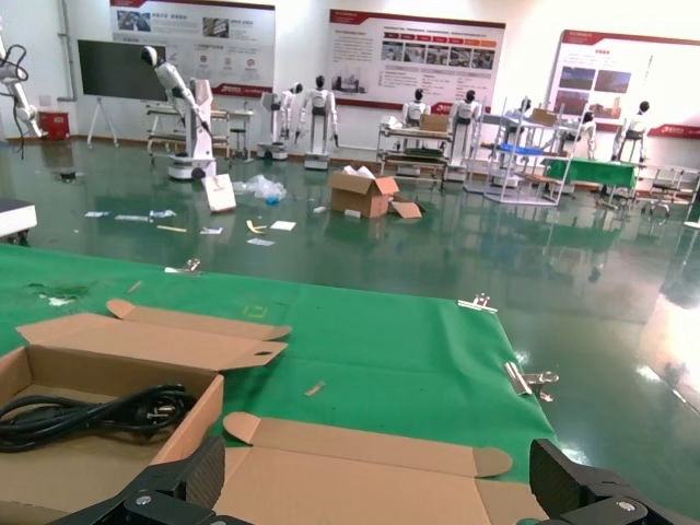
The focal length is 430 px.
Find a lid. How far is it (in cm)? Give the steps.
Location: (292, 436)
Endpoints: (224, 425), (510, 467)
Apparent size = √((510 − 224)² + (467 − 425)²) = 289 px
Actual size ≈ 30.8 cm
Distance = focal length × actual size ÷ apparent size = 430 × 30.8 ÷ 289 = 45.8 cm
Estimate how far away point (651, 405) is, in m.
1.958
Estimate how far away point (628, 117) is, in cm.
599.1
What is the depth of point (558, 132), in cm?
593.3
